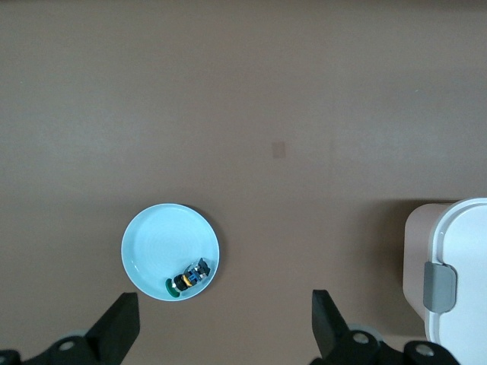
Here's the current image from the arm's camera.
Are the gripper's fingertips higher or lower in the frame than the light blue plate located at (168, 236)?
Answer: The gripper's fingertips are lower in the frame.
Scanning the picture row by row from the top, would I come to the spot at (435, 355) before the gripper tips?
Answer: No.
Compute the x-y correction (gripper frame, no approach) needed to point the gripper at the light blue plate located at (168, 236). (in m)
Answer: It's 0.138 metres left and 0.068 metres down in the gripper's frame.
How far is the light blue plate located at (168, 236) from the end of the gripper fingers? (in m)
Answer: About 0.420 metres straight-line.
